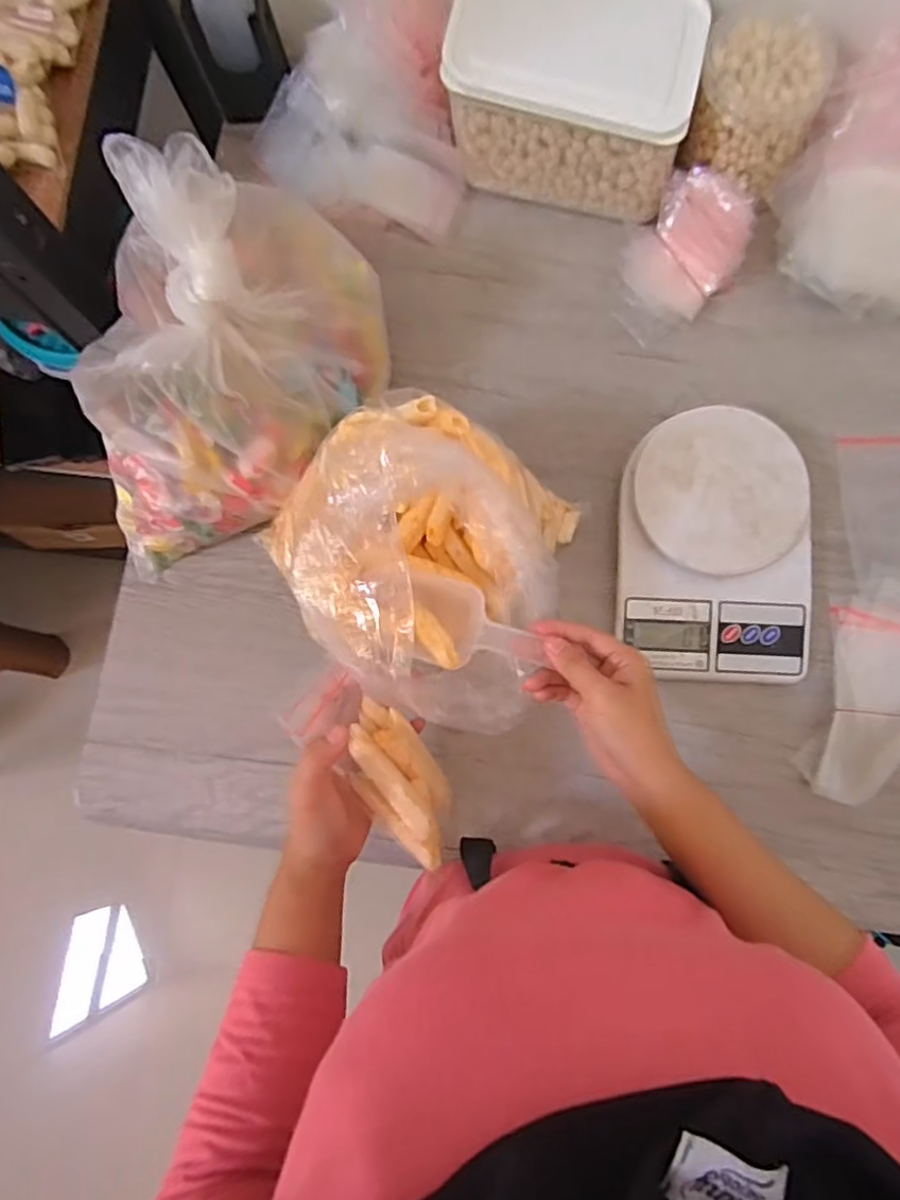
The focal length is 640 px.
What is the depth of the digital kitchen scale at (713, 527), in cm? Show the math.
Edge pixels: (713, 405), (713, 680)
Real size ≈ 21.3 cm
Apparent size = 680 - 405 = 275 px
Distance = focal length × real size / apparent size = 640 × 21.3 / 275 = 49.6 cm
